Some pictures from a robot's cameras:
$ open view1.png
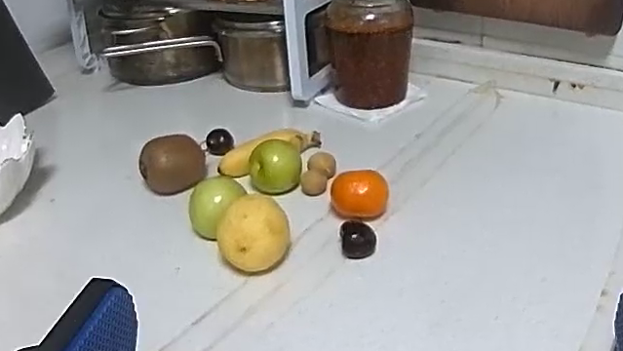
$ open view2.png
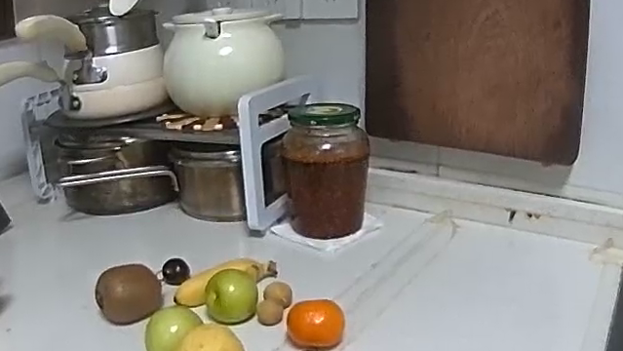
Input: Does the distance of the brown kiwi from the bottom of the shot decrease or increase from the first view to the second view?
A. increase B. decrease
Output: B
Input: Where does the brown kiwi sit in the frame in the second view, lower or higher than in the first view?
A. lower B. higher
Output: A
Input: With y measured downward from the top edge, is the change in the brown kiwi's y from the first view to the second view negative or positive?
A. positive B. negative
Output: A
